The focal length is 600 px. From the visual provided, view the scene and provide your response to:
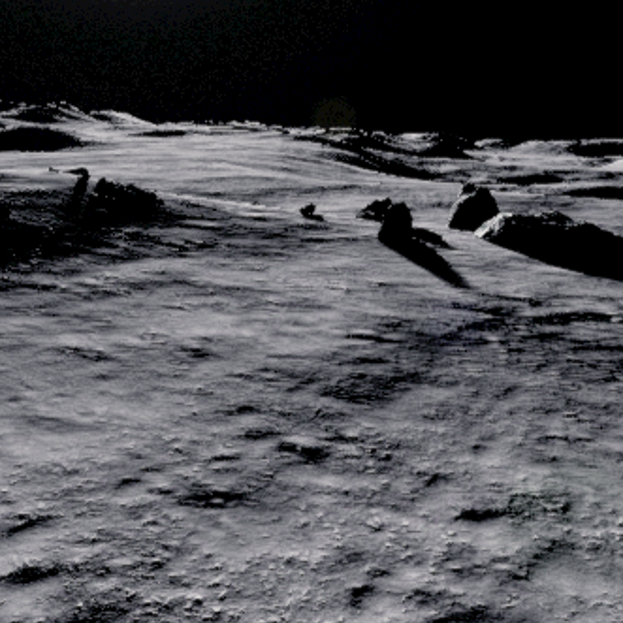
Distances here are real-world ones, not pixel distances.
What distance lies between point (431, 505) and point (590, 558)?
89.9 inches

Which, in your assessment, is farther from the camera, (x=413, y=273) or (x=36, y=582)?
(x=413, y=273)

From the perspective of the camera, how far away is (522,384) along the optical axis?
13.7 m

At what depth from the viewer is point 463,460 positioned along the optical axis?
35.4ft

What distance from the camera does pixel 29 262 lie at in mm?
21472

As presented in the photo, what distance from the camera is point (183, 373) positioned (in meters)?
14.0

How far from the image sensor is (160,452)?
10974 millimetres

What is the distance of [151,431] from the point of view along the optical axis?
11.6 meters

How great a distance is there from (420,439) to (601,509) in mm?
3232

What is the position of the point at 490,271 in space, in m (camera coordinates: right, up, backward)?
(7.07, 1.59, -23.03)

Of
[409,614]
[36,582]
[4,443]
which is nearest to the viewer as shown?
[409,614]

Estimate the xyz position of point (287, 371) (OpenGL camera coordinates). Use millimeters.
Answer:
(-466, -1254, -14230)

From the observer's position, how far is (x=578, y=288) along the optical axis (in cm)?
2142

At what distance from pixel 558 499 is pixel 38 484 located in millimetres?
7896

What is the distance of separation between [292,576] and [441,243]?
22.0 metres

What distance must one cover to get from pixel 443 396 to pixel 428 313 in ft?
17.8

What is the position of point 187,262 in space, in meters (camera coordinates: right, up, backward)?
(-4.38, 1.93, -22.59)

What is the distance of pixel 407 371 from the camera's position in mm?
14311

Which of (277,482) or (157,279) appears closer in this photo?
(277,482)

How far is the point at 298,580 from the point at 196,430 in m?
4.18

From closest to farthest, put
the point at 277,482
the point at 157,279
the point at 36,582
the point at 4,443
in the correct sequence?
the point at 36,582, the point at 277,482, the point at 4,443, the point at 157,279

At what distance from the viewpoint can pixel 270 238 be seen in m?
26.7

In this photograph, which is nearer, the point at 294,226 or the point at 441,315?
the point at 441,315
